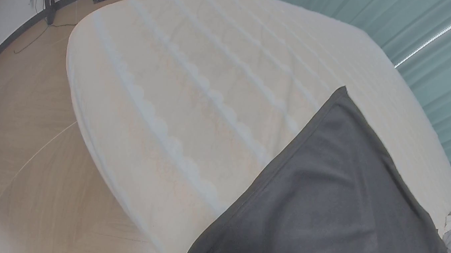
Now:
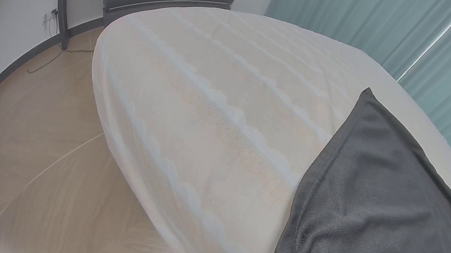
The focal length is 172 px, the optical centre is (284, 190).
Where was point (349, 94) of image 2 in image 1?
[316, 95]
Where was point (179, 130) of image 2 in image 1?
[128, 165]
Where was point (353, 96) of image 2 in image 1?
[321, 97]
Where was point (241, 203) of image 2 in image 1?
[175, 230]
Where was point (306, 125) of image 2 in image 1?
[245, 146]
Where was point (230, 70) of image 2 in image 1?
[178, 87]
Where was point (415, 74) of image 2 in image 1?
[417, 62]
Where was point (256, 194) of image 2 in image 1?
[186, 222]
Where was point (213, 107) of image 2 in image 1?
[155, 140]
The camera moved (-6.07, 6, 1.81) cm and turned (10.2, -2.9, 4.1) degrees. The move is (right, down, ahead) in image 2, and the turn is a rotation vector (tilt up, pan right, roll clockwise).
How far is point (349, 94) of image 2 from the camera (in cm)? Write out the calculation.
Match in image 1: (316, 95)
Lens distortion: too large to triangulate
Depth by eye ≈ 29.5 cm
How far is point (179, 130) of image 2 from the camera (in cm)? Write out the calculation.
Match in image 1: (128, 165)
Lens distortion: too large to triangulate
Depth by eye ≈ 12.3 cm
